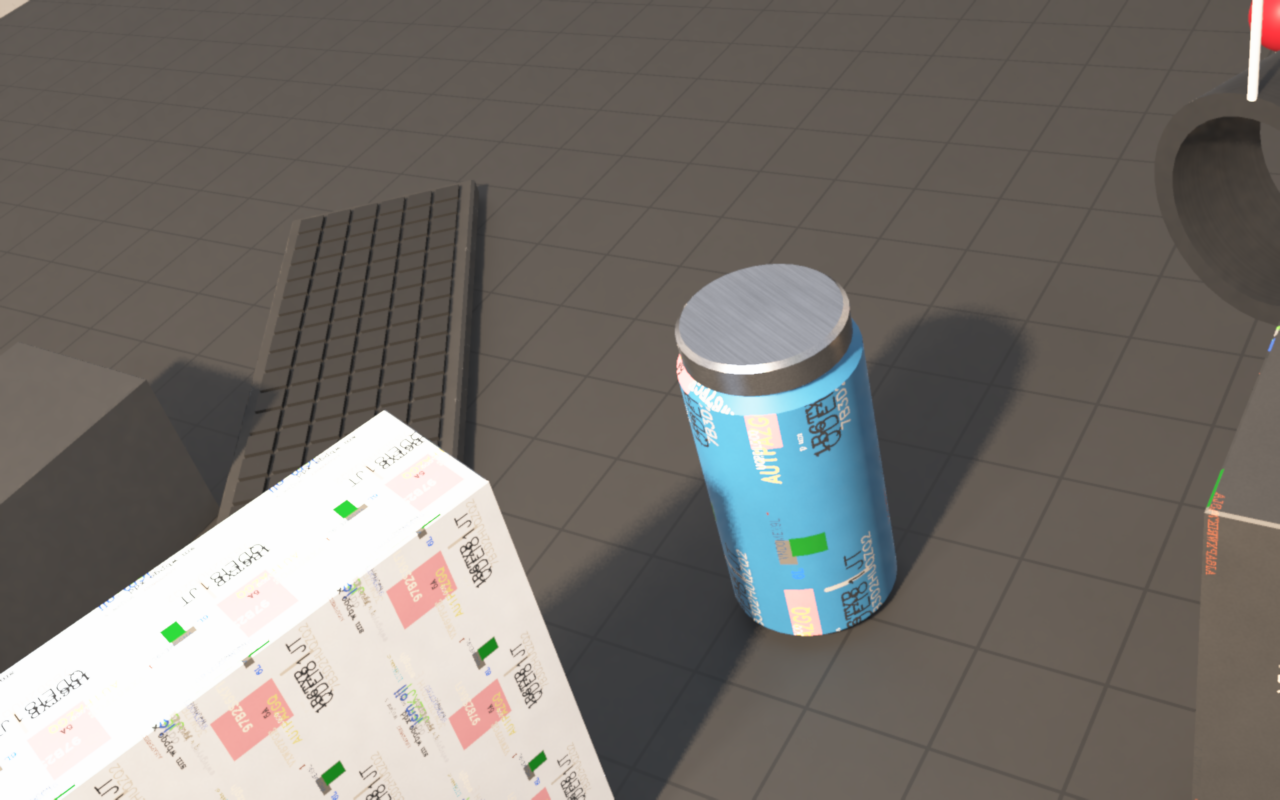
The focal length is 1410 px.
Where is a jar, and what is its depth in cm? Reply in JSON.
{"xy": [788, 446], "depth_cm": 53.2}
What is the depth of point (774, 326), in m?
0.529
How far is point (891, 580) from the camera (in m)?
0.607
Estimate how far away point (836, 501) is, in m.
0.555
